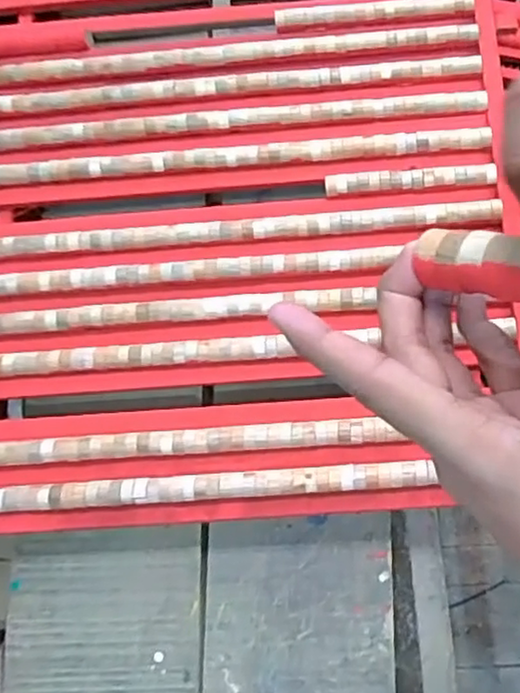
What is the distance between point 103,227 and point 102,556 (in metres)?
0.317

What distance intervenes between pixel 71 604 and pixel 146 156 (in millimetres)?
439

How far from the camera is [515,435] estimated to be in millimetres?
176

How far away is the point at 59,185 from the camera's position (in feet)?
2.280

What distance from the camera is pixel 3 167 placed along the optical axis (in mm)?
700

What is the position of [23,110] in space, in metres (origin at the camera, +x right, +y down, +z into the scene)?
(-0.241, -0.250, 0.709)

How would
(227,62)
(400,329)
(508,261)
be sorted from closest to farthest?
(508,261)
(400,329)
(227,62)

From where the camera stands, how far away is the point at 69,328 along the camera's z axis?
655 millimetres

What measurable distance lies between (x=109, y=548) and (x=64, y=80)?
47.9cm

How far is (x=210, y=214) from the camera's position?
65.4 centimetres

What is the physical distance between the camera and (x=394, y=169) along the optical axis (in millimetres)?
632

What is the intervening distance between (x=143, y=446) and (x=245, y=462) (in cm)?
9.3

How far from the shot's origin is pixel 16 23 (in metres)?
0.756

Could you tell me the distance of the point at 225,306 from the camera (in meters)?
0.625

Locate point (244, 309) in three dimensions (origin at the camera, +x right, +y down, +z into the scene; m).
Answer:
(-0.011, -0.038, 0.623)

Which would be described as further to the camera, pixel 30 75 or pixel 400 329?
pixel 30 75

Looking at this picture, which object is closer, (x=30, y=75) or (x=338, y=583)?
(x=338, y=583)

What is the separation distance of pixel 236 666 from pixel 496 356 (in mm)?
505

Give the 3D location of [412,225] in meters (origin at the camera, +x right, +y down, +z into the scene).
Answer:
(0.149, -0.118, 0.603)

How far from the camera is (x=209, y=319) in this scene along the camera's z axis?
2.064ft

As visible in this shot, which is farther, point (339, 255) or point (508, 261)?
point (339, 255)

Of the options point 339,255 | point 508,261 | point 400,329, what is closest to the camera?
point 508,261

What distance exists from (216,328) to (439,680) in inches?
15.32
